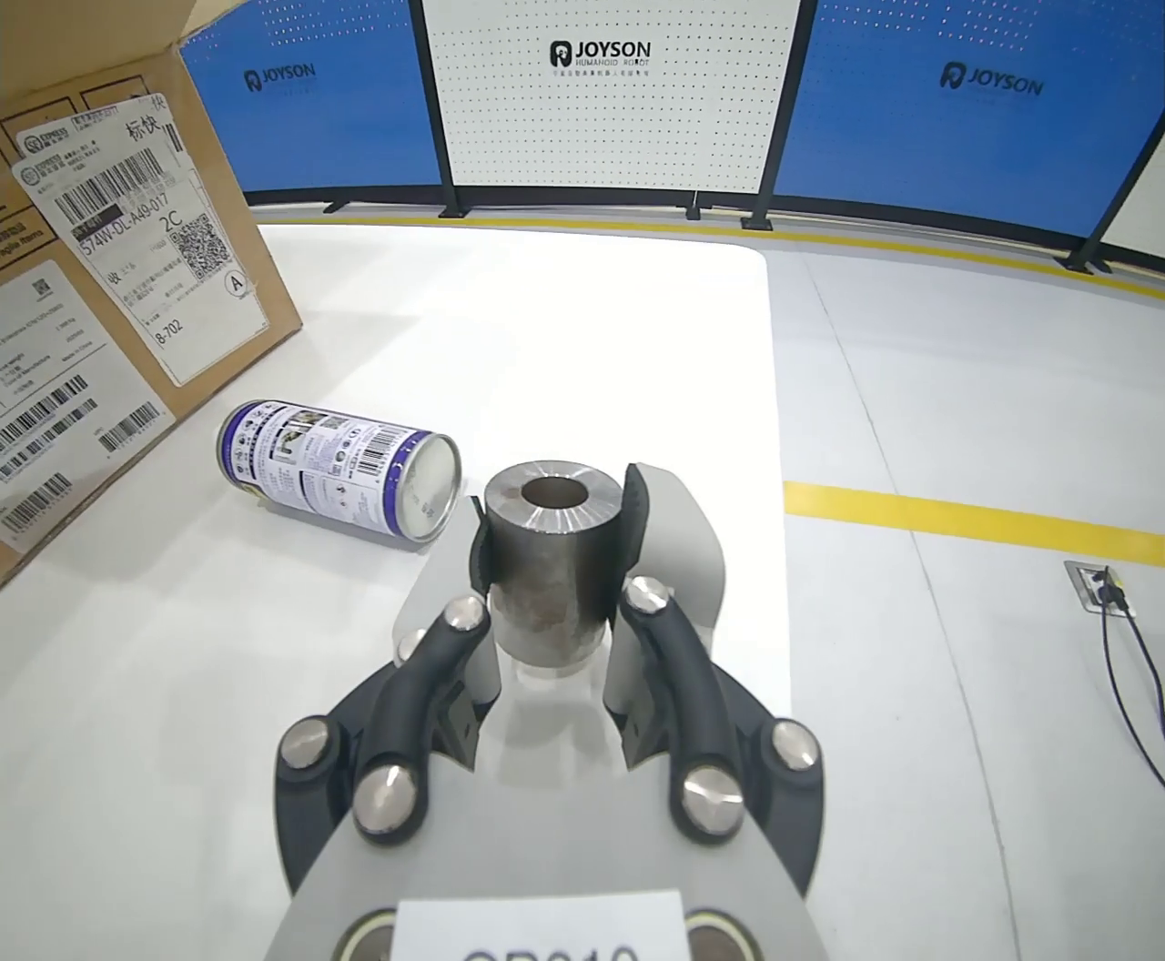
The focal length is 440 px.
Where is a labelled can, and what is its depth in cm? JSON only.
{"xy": [338, 470], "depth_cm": 16.2}
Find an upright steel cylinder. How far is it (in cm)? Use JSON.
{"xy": [546, 574], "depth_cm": 10.7}
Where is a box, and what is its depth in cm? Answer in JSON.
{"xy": [109, 273], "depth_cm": 19.4}
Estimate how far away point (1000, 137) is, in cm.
154.0
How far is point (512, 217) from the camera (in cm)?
211.9
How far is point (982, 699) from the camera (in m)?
0.655
